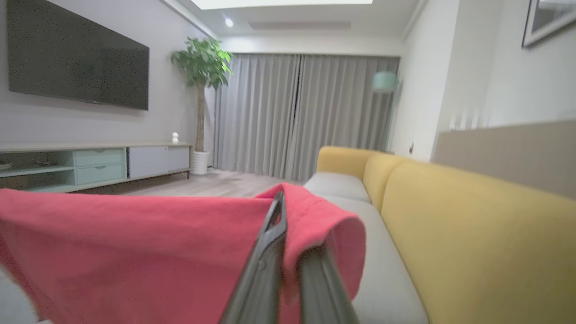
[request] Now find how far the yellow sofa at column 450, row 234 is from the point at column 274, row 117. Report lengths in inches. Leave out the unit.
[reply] 130.6
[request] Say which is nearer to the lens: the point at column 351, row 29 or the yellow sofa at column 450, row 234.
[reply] yellow sofa at column 450, row 234
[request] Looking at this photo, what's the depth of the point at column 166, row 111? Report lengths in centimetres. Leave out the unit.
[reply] 285.2
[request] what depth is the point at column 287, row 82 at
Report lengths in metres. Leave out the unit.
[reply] 3.462
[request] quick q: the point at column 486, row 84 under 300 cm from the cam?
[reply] Yep.
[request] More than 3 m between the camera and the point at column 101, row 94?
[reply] Nope.
